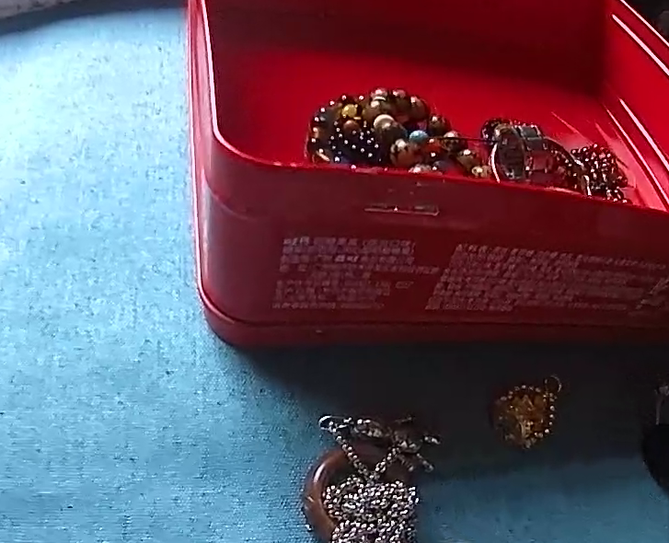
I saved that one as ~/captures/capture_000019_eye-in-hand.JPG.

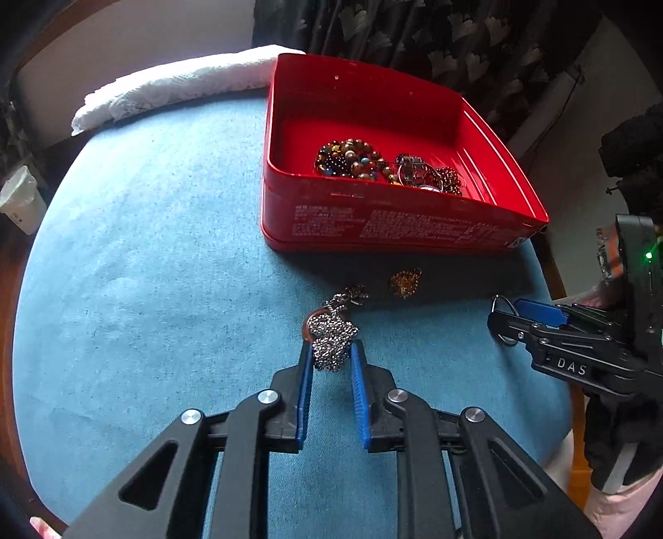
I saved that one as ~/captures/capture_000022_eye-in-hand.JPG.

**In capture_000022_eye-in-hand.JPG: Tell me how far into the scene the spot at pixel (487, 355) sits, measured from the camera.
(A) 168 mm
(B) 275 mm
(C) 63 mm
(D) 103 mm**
(A)

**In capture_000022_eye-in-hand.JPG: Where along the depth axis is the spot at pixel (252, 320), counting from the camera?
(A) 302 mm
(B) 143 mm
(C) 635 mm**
(B)

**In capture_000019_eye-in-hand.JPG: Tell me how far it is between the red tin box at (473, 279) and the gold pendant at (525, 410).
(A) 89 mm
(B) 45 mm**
(B)

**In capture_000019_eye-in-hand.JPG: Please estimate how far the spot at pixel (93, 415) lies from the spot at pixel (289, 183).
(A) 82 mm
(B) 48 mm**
(A)

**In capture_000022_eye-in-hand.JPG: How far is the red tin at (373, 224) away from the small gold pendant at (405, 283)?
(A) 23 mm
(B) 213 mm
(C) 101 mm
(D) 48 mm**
(D)

